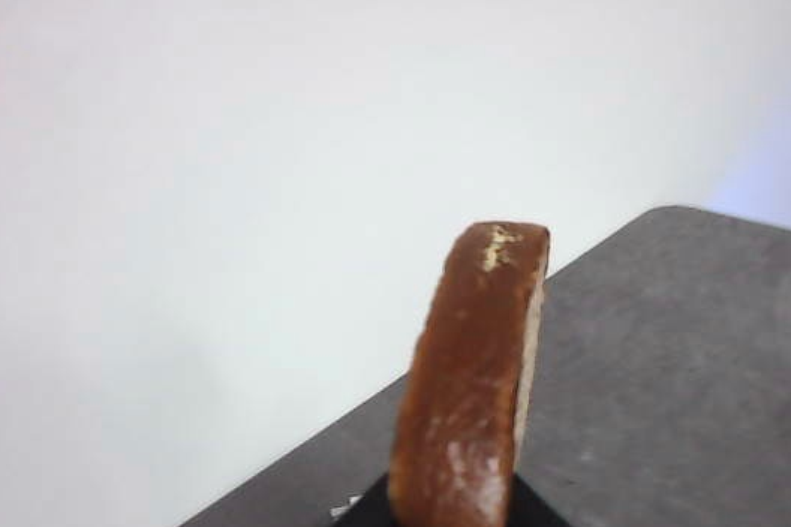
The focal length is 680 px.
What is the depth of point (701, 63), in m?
1.138
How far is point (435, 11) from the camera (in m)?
0.745
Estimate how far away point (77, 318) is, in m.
0.606
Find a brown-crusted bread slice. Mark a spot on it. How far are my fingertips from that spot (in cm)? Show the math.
Where the fingertips would meet: pixel (448, 470), depth ≈ 13.3 cm
Brown-crusted bread slice: pixel (462, 415), depth ≈ 9.2 cm
Forward = object depth - fingertip depth = 9.2 - 13.3 = -4.1 cm
Right of the fingertips ≈ 0.2 cm
Down from the fingertips ≈ -1.6 cm
Straight-line distance = √(forward² + right² + down²) = √((-4.1)² + 0.2² + (-1.6)²) = 4.4 cm
